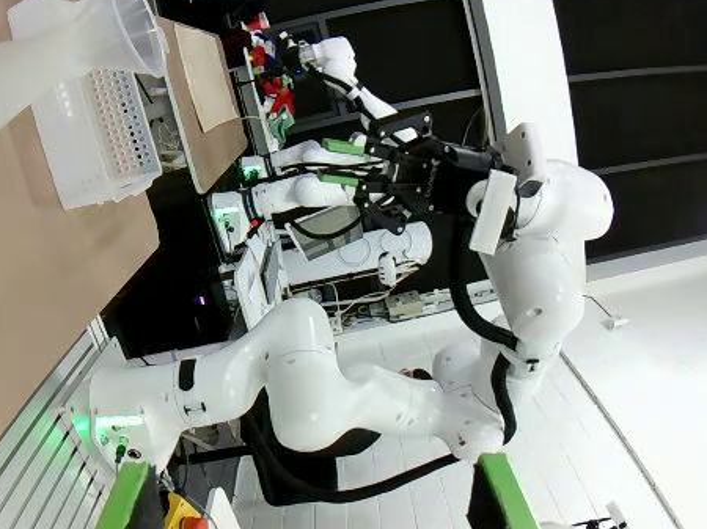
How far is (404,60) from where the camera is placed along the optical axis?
14.884 feet

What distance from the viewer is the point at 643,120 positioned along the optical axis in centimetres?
445.7

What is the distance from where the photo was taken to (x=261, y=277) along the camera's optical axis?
230.3 centimetres

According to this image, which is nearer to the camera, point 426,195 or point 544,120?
point 426,195

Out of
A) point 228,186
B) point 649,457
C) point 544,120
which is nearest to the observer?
point 228,186

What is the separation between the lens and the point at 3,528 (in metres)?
0.526

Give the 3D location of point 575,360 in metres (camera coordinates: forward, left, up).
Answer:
(3.722, -1.556, -0.641)

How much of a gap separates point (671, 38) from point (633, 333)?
2.667 m

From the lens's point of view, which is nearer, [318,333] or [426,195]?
[426,195]

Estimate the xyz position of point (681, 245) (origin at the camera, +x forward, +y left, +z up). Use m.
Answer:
(4.734, -3.070, 0.232)

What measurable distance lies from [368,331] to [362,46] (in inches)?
96.74

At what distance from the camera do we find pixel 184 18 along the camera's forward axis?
13.985 feet

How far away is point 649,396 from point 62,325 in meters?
3.466

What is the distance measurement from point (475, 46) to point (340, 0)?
3.813ft

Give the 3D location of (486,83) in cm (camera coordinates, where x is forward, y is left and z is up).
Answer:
(445.5, -109.7, 149.4)

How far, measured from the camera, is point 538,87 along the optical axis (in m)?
4.305

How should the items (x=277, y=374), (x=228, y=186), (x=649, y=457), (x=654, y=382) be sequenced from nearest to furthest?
1. (x=277, y=374)
2. (x=228, y=186)
3. (x=649, y=457)
4. (x=654, y=382)

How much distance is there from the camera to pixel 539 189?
53.9cm

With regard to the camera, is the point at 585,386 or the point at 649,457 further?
the point at 585,386

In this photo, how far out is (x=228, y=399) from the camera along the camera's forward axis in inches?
31.69

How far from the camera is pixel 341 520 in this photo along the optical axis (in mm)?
2864

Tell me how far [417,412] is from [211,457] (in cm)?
216.9

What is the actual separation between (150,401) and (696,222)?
5380mm
